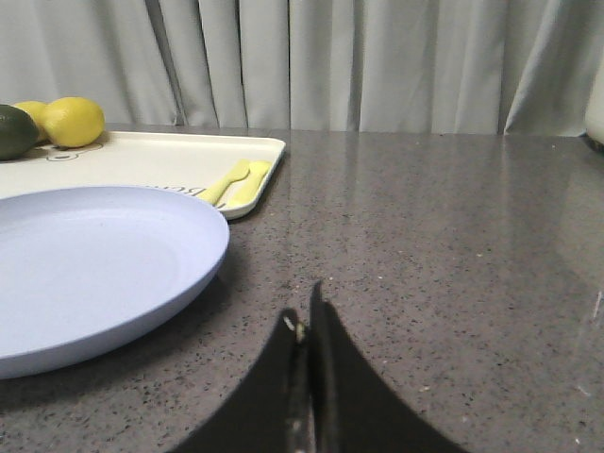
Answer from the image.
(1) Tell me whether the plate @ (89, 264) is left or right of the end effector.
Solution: left
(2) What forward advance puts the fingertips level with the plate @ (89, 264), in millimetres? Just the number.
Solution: 199
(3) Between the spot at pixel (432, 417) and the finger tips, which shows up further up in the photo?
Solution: the finger tips
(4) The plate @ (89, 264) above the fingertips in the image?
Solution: yes
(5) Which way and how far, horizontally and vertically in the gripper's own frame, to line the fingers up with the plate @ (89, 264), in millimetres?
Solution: left by 153, down by 78
